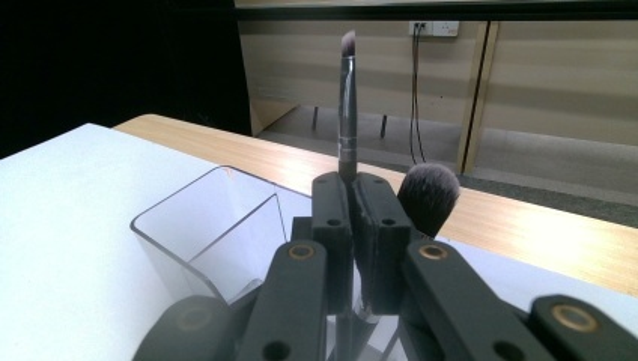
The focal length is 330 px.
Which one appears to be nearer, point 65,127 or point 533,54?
point 65,127

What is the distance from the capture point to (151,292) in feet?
0.802

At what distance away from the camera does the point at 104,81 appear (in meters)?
0.876

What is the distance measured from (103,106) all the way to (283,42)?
2.807ft

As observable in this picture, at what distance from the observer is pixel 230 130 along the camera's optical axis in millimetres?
1351

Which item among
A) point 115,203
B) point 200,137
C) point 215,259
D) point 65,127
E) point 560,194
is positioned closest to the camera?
point 215,259

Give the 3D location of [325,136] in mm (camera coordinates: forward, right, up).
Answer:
(1851, 40, 245)

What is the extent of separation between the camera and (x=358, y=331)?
0.094m

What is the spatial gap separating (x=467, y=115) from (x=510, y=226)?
1095 mm

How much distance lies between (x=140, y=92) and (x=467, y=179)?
127.9 cm

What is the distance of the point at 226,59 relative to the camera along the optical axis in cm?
121.4

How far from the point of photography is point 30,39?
2.389ft

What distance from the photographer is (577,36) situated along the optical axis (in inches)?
38.70

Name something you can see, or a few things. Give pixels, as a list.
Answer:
- brush handle (346, 106)

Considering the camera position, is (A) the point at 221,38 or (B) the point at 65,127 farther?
(A) the point at 221,38

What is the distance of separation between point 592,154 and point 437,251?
179.7 centimetres

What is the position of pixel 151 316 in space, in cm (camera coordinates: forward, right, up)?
(22.9, -11.8, -9.7)

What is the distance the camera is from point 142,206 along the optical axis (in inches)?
13.22
